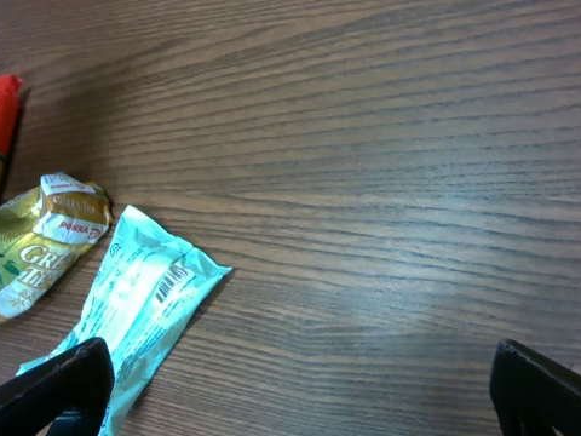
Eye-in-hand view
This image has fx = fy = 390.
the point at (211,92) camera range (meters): 0.276
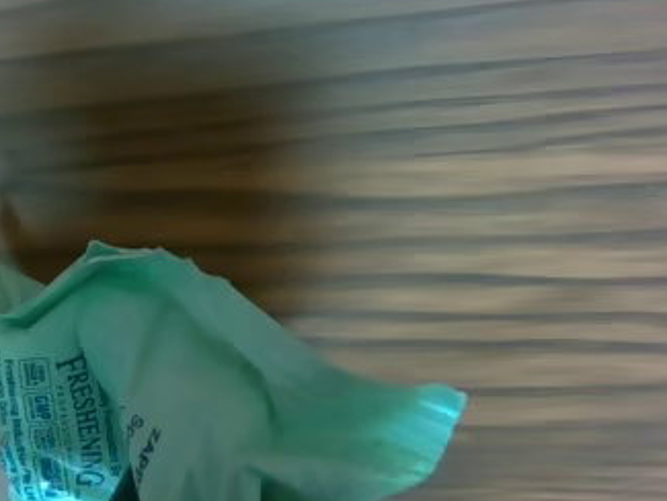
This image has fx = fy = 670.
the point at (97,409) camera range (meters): 0.092
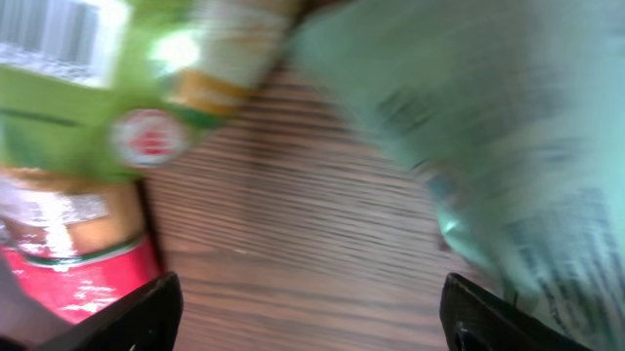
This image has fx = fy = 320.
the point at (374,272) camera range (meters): 0.123
